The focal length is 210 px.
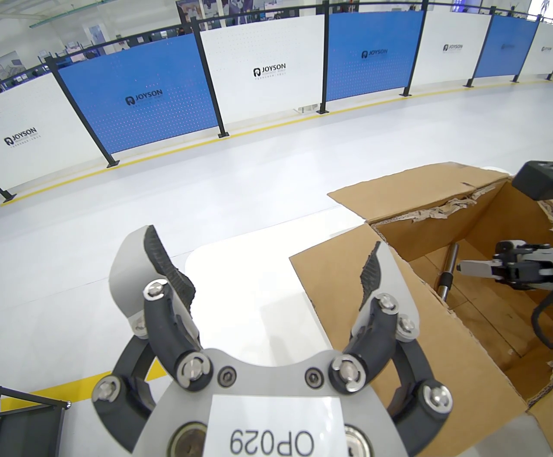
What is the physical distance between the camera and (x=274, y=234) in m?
0.509

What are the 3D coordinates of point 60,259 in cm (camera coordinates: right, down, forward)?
(-155.1, 19.2, 145.9)

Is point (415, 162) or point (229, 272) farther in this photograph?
point (415, 162)

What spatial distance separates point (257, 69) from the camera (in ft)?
7.568

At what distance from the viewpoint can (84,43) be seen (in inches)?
79.14

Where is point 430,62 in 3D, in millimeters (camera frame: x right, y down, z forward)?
(2371, -2483, 2749)

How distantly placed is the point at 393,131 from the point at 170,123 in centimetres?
256.2

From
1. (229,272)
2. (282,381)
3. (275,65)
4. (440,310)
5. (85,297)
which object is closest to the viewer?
(282,381)

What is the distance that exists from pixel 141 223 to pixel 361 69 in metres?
3.220

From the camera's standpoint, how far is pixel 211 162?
2.160 metres

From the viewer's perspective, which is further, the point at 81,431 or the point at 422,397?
the point at 81,431

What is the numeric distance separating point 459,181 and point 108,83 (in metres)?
2.911

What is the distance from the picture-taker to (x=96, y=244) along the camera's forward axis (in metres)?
1.513

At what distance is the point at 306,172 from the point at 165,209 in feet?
4.141

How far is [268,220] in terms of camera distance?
148.7 centimetres

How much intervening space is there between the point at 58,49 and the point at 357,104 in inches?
145.11

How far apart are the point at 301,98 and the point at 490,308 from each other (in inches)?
118.44

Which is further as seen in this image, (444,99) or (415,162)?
(444,99)

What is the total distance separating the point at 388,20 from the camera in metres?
2.293

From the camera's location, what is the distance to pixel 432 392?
2.51 inches

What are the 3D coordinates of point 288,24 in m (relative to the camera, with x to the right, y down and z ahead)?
(0.227, -2.253, 2.105)

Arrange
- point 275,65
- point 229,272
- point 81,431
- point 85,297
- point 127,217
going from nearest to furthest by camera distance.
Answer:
point 229,272
point 81,431
point 85,297
point 127,217
point 275,65

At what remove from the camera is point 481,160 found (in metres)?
1.771
